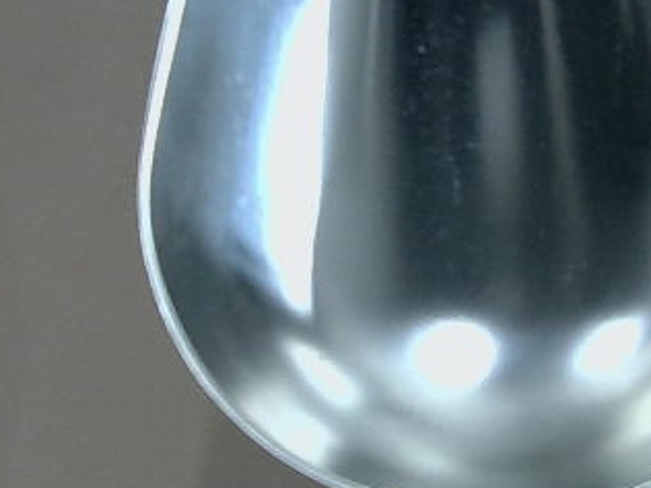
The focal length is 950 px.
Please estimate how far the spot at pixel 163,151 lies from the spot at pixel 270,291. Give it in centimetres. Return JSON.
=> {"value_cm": 2.1}
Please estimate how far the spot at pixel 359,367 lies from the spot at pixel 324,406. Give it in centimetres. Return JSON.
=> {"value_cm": 0.7}
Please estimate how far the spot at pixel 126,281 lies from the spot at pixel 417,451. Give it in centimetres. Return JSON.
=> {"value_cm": 20.2}
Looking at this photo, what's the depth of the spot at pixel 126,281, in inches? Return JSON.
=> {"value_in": 11.7}
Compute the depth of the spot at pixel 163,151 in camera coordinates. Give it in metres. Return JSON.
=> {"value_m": 0.119}
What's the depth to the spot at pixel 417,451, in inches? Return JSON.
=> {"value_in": 4.2}
